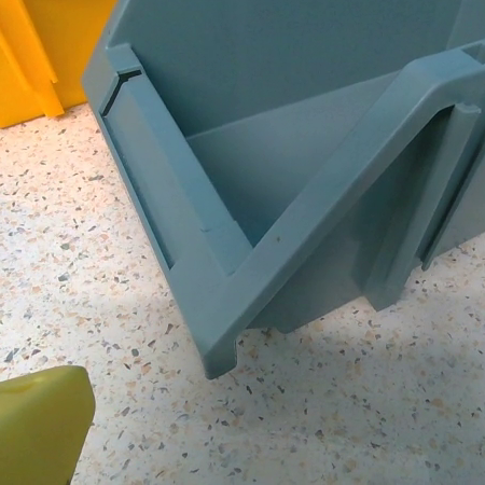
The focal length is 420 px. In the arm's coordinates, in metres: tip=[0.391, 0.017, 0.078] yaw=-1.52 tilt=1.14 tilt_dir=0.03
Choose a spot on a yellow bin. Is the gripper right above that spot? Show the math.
Yellow bin: pixel (24, 26)
Where the gripper would land: (287, 454)
Gap right in the picture ≈ -0.132 m
Gap up in the picture ≈ 0.174 m
Picture right, in the arm's axes = (cos(yaw), sin(yaw)) = (cos(-1.52), sin(-1.52)) = (0.051, -0.999)
Picture up, in the arm's axes = (-sin(yaw), cos(yaw)) = (0.999, 0.051)
Move = gap right * picture right + gap up * picture up = -0.132 * (0.051, -0.999) + 0.174 * (0.999, 0.051) = (0.167, 0.141) m
Goal = tip + move = (0.391, 0.017) + (0.167, 0.141) = (0.558, 0.158) m
Length of the move = sqrt(0.167^2 + 0.141^2) = 0.219 m
Lined up (within 0.02 m)? 0.219 >= 0.02, so no
